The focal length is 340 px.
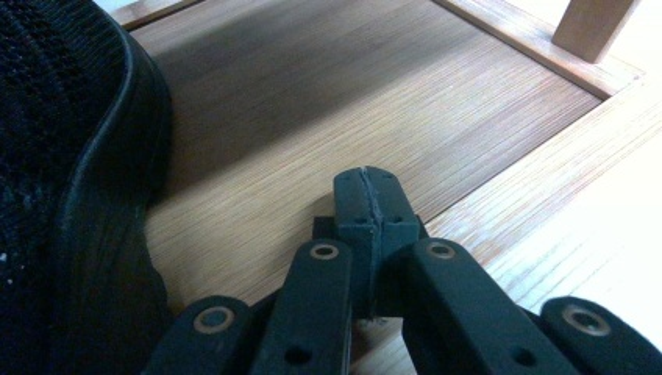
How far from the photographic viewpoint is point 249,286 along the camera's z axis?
0.106 metres

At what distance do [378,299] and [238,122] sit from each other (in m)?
0.099

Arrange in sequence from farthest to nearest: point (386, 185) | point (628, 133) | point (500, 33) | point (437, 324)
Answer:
point (500, 33) → point (628, 133) → point (386, 185) → point (437, 324)

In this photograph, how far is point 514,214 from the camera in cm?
10.5

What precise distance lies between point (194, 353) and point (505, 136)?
122 millimetres

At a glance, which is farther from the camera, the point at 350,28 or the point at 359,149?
the point at 350,28

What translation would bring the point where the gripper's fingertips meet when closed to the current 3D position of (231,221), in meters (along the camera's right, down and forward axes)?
(-0.045, 0.004, 0.006)

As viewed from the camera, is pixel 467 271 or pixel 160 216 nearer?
pixel 467 271

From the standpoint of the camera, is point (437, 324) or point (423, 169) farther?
point (423, 169)

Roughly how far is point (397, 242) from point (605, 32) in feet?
0.397

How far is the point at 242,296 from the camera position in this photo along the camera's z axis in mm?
104

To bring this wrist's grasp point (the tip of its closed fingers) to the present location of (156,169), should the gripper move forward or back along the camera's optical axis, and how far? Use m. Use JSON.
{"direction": "forward", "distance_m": 0.022}

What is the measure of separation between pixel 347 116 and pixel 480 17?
8.2 centimetres

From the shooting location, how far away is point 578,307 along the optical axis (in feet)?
0.190

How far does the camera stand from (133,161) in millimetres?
119

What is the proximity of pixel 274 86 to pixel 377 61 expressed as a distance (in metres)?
0.049

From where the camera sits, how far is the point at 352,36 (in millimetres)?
167

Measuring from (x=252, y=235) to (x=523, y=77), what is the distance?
12.6 centimetres

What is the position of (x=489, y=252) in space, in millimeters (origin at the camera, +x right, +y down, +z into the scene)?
(47, 19, 101)

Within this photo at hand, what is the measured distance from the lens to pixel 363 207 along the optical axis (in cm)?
8.2

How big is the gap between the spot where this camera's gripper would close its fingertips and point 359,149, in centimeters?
2.8

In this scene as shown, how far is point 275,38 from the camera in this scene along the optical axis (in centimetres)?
17.4

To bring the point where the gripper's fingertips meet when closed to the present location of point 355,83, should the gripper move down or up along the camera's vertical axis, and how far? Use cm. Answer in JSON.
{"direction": "up", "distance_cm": 5.3}

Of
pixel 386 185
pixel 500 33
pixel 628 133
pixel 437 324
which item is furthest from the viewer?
pixel 500 33

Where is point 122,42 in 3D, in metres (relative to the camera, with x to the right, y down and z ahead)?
(-0.086, -0.060, 0.139)

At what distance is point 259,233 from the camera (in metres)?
0.115

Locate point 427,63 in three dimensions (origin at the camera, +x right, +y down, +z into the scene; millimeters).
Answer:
(43, -56, 151)
